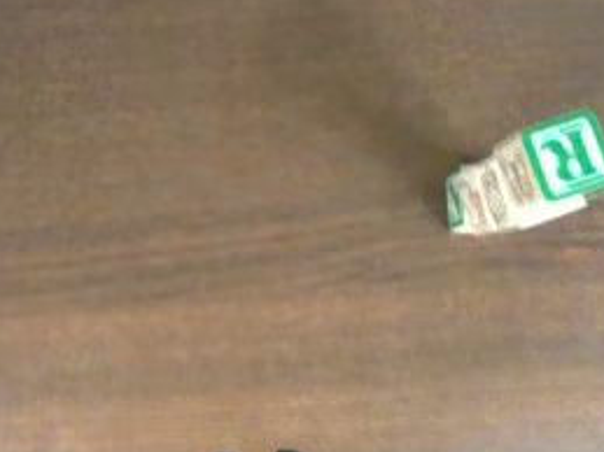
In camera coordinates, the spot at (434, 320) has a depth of 15.5 in.
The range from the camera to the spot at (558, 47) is 16.4 in.
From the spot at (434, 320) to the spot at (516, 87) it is 5.2 in.
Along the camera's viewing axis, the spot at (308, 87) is 15.9 in out.
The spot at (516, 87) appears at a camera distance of 16.2 in.
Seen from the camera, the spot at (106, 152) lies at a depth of 15.5 in.
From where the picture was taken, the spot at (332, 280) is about 15.5 in away.
